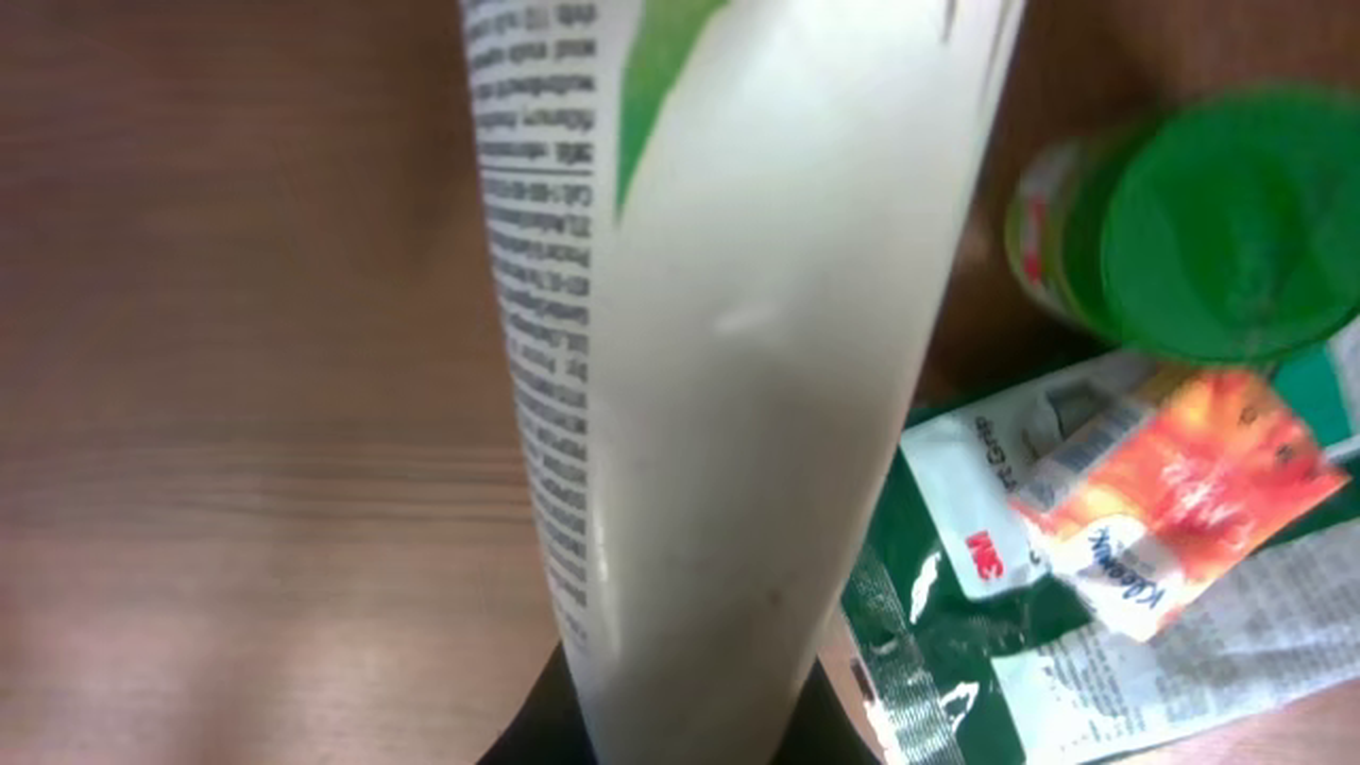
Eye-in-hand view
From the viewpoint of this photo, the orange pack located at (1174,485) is 19.5 centimeters away.
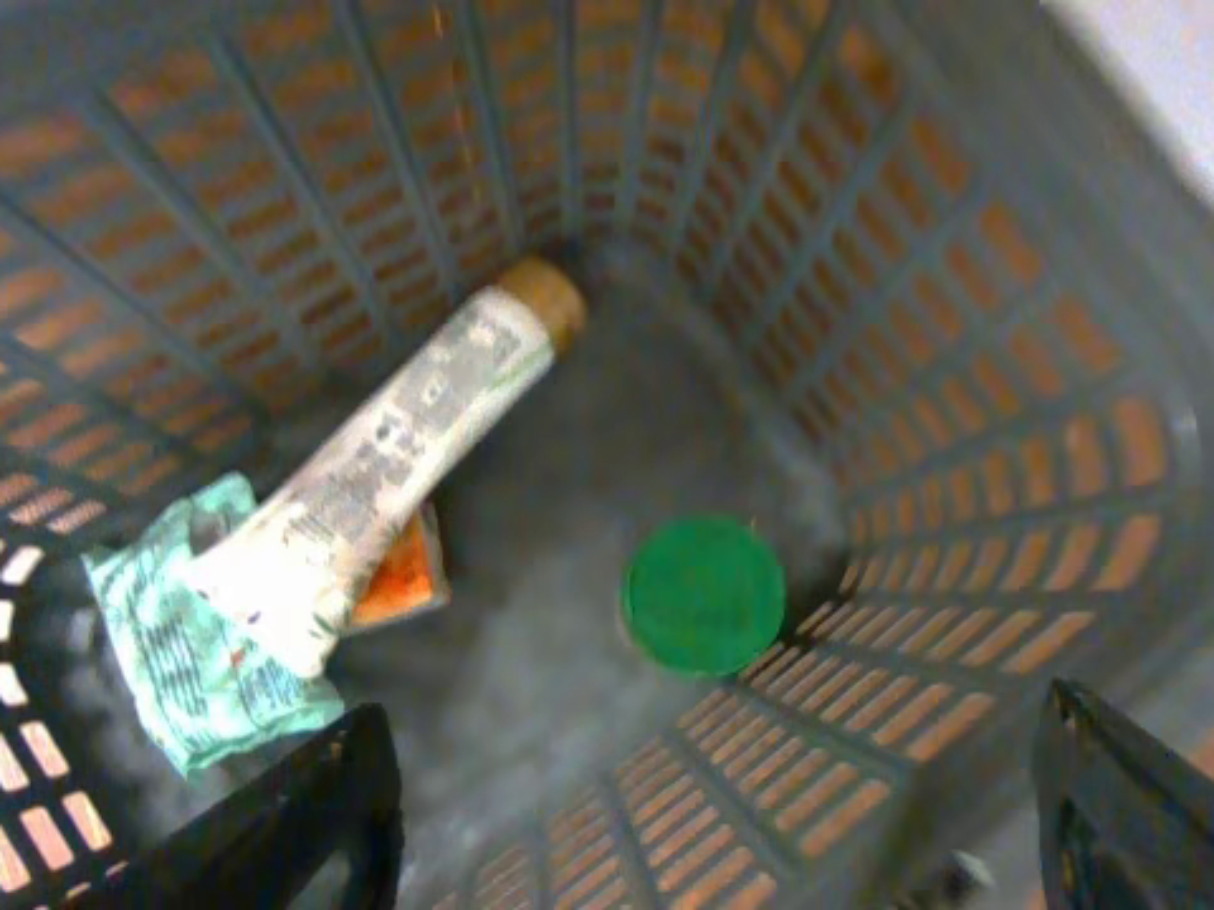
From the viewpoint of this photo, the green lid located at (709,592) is 33.4 centimeters away.
